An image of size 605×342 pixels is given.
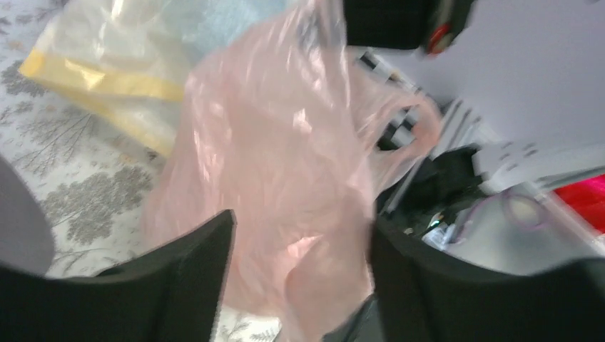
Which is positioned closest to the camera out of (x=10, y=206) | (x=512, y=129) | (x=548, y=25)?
(x=10, y=206)

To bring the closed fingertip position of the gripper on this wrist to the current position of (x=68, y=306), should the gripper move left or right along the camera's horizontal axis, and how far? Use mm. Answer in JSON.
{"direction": "left", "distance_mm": 35}

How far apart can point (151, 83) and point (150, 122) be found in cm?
4.9

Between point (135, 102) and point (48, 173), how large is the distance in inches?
5.94

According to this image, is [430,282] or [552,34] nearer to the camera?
[430,282]

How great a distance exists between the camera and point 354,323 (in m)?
0.451

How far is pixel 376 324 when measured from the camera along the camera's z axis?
460mm

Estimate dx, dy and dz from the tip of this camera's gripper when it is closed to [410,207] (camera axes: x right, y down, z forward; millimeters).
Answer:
(196, 42, 409)

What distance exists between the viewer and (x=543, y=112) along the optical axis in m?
0.663

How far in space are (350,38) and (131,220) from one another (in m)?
0.359

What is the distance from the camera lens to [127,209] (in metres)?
0.405

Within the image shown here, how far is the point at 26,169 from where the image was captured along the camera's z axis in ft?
1.253

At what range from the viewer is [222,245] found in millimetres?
126

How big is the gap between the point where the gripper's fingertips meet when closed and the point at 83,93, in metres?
0.275

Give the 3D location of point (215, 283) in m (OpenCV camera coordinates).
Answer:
(-0.034, 0.042, 0.116)

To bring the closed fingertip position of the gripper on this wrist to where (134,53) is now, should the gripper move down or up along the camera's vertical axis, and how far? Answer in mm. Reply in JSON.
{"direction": "up", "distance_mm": 143}

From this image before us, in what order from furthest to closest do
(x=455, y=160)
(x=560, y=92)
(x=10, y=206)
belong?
1. (x=560, y=92)
2. (x=455, y=160)
3. (x=10, y=206)

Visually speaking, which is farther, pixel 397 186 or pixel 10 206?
pixel 397 186

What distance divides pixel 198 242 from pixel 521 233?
0.744 m

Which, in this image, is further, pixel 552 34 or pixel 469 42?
pixel 469 42

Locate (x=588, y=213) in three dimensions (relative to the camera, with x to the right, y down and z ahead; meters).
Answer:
(0.679, 0.093, 0.725)

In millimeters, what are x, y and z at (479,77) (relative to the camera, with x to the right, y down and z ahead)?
(396, -220, 688)

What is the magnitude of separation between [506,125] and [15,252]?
922 millimetres

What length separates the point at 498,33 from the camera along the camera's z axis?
2.009ft

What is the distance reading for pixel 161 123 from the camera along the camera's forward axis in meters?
0.401

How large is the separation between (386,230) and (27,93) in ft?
1.720

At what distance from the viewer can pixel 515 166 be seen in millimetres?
416
